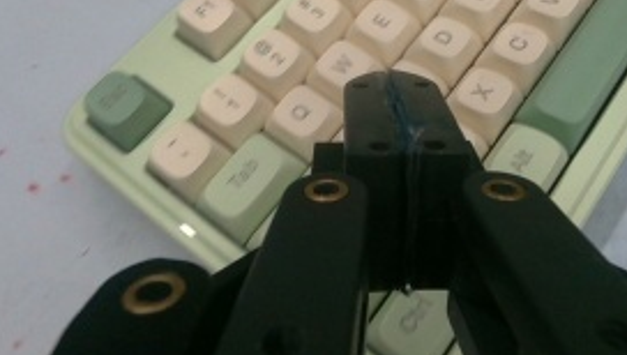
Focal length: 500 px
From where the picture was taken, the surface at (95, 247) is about 173 mm away.
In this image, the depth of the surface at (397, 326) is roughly 114 mm.
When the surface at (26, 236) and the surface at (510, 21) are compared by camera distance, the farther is the surface at (26, 236).
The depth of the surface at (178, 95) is 154 mm.
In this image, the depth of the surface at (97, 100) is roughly 146 mm.
